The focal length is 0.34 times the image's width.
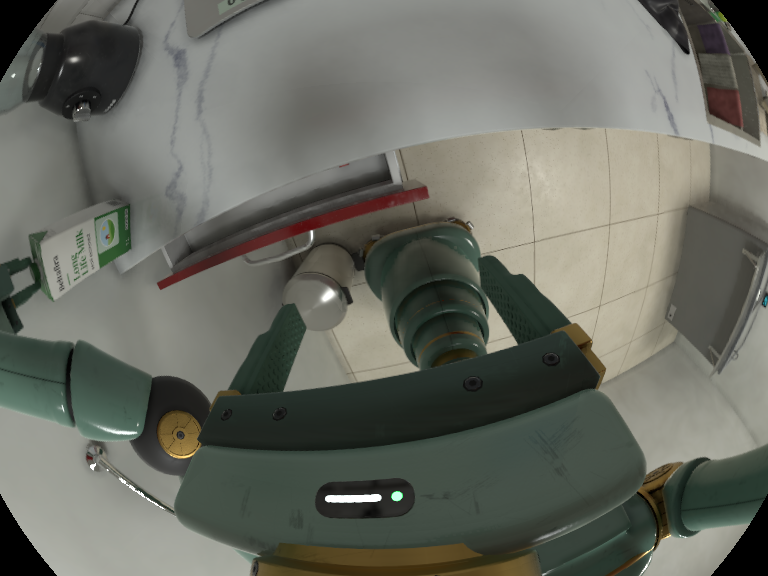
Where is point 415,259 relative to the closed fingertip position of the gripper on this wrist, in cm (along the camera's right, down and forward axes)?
(9.4, -9.1, 64.1)

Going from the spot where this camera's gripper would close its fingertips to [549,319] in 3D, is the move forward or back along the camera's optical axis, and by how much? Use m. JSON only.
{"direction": "back", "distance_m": 0.072}

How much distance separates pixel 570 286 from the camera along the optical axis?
4.331 feet

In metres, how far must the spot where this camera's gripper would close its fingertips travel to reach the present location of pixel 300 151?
0.227

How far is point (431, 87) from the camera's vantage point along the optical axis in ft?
0.775

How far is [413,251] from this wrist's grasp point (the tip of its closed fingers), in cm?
70.6

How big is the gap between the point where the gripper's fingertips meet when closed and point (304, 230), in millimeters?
255

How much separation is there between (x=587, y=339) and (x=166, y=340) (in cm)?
67.4

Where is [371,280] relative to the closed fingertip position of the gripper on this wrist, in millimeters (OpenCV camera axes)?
(-50, -33, 858)

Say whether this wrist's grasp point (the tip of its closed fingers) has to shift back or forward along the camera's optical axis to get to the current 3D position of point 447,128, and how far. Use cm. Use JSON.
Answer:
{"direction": "forward", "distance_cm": 10.7}

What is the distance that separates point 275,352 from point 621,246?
193.3 centimetres

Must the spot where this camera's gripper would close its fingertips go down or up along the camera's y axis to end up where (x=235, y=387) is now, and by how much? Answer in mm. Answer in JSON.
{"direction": "down", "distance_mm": 38}

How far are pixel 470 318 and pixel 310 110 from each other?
0.574 metres

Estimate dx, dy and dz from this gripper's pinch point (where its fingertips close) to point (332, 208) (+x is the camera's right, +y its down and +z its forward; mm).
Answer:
(-79, -124, 224)

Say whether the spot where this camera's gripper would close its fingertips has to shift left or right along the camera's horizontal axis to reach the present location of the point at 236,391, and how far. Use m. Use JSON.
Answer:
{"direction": "left", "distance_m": 0.060}

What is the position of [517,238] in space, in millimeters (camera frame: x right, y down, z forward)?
(673, -249, 1190)

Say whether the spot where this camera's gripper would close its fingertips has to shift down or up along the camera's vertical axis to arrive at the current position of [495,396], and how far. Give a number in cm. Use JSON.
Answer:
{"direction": "down", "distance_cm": 2.0}

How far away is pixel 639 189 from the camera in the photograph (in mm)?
1003

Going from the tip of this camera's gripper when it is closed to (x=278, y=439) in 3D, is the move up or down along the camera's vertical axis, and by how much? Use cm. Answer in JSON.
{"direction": "down", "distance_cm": 3.3}

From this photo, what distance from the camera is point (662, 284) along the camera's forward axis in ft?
4.323
